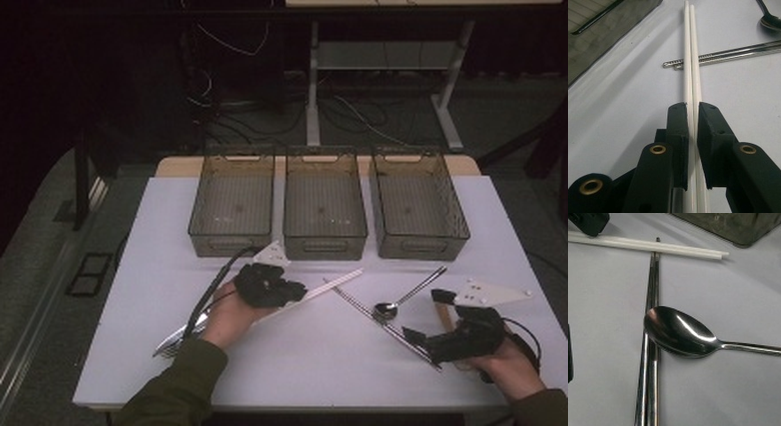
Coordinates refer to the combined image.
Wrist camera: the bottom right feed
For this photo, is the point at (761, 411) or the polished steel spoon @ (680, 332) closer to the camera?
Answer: That would be the point at (761, 411).
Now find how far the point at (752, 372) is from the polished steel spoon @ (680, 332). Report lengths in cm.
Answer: Roughly 5.0 cm.
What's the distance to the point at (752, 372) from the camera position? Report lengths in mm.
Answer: The point at (752, 372) sits about 151 mm away.
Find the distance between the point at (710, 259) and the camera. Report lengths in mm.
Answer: Somewhere near 222 mm.
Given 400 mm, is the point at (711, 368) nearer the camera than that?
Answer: yes
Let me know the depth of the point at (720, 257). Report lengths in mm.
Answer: It's 216 mm away.
